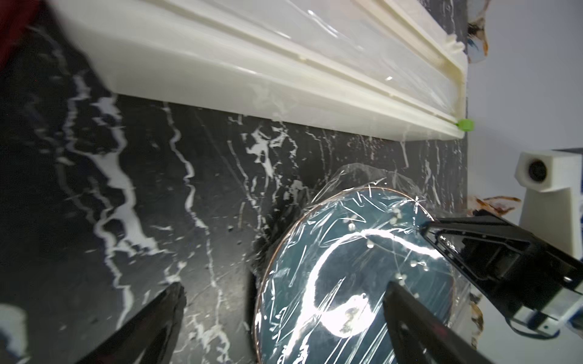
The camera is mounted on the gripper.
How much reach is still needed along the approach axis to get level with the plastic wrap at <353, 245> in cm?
About 9.0 centimetres, forward only.
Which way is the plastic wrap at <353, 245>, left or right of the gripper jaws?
Hmm, right.
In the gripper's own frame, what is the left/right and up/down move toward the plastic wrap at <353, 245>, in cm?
It's 6.7 centimetres right and 6.0 centimetres down.
